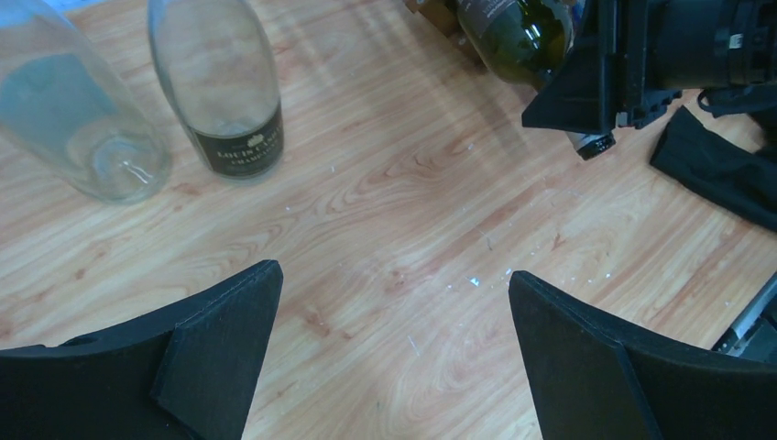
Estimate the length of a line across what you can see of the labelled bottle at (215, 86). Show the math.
Physical size ≈ 7.6 cm
Edge pixels: (166, 96), (276, 74)
Size in pixels = √((276 − 166)² + (96 − 74)²) = 112 px
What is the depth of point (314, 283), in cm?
38.5
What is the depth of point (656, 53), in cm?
24.1
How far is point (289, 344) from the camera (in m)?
0.363
